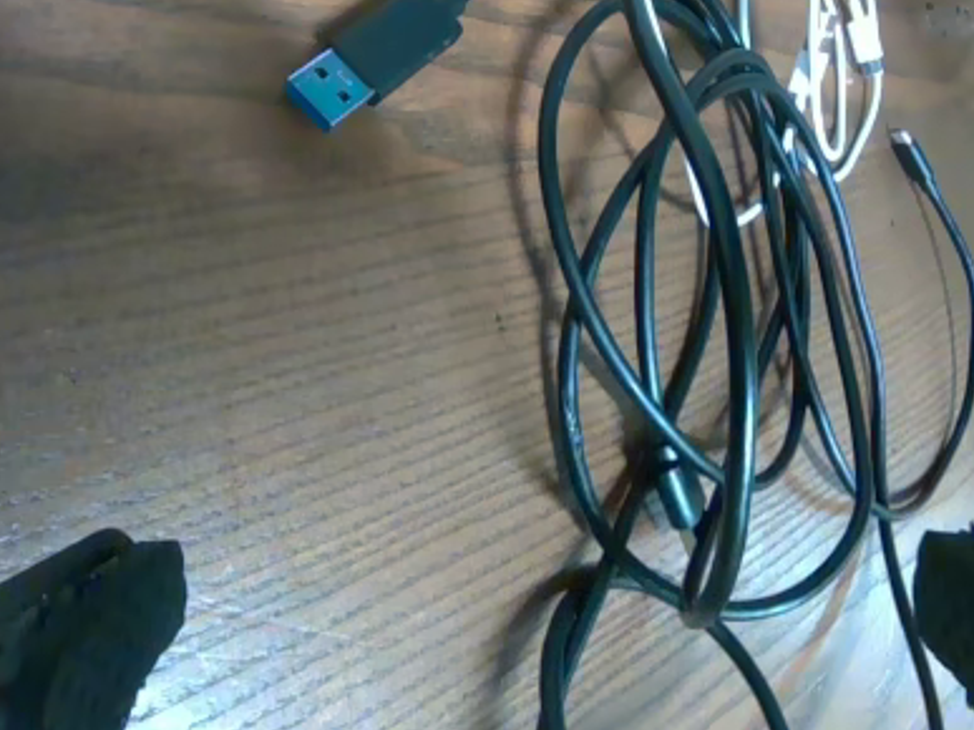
### How far forward must the end effector still travel before its fingertips draw even with the blue-tipped USB plug @ <383, 49> in mm?
Roughly 101 mm.

### Lateral shift needed to align the end effector with the blue-tipped USB plug @ <383, 49> in mm?
34 mm left.

### In the picture from the camera on the wrist, what's the up/down difference between the blue-tipped USB plug @ <383, 49> and the gripper's direction line in mm?
41 mm up.

